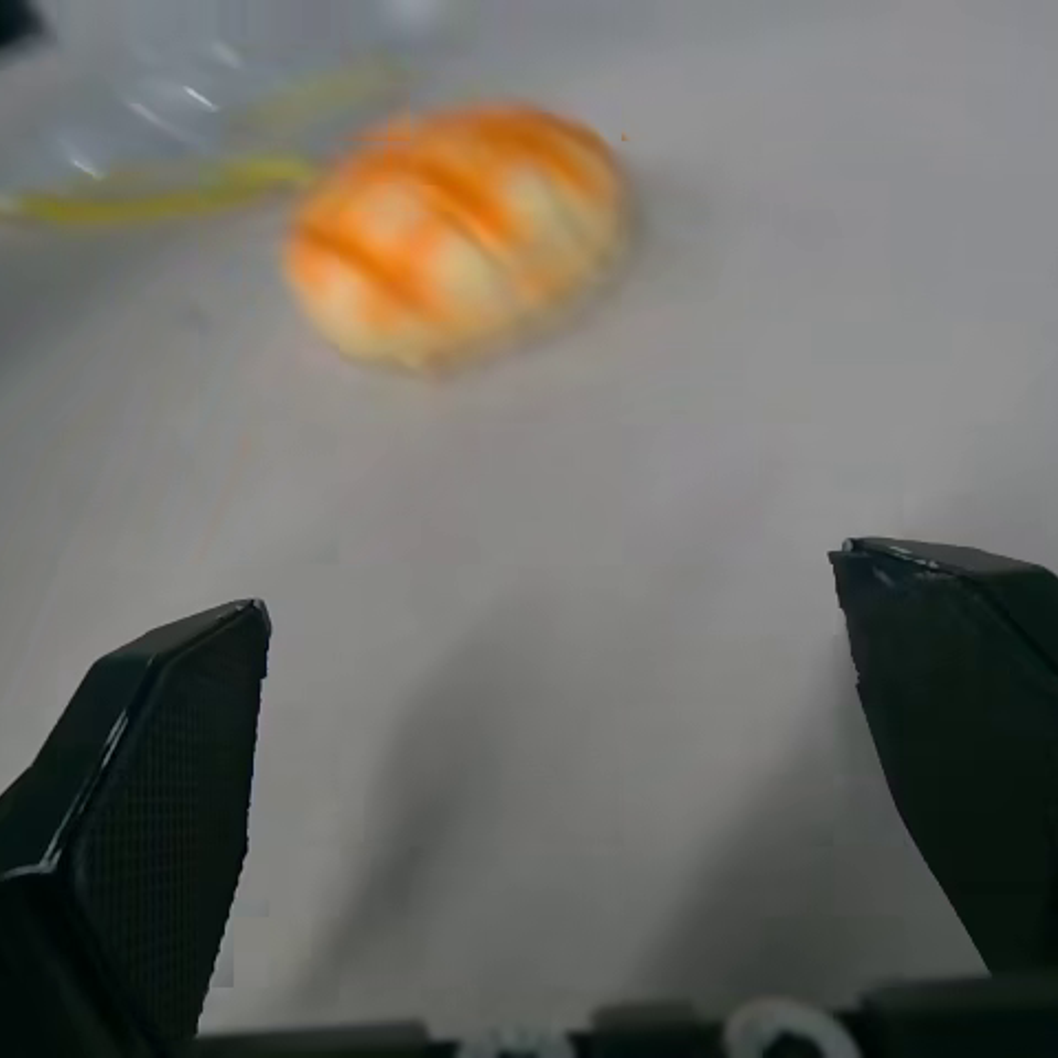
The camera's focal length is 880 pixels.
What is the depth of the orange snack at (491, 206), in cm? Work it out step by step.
Actual span ~ 8.8 cm
Edge pixels: (304, 310), (605, 143)
Span in pixels = sqrt((605 - 304)**2 + (310 - 143)**2) = 344 px
Depth = focal length * actual span / span in pixels = 880 * 8.8 / 344 = 22.5 cm
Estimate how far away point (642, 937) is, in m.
0.109
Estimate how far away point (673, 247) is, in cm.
22.2
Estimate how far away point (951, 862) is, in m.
0.076
